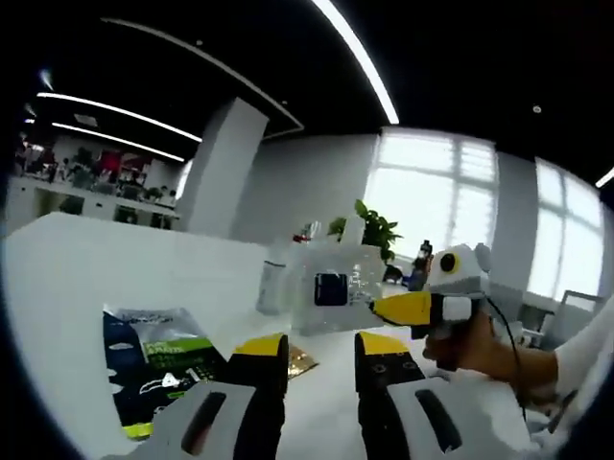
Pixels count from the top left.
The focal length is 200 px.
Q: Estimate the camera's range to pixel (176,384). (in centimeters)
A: Close to 9.6 cm.
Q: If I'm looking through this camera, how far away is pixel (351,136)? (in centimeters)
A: It's roughly 283.1 cm from the lens.
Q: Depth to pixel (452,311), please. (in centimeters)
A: Pixel (452,311) sits about 14.3 cm away.
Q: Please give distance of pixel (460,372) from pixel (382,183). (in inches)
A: ~103.3 in
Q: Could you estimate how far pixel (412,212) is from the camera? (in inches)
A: I'd estimate 91.0 in.
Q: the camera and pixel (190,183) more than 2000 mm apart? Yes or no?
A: yes
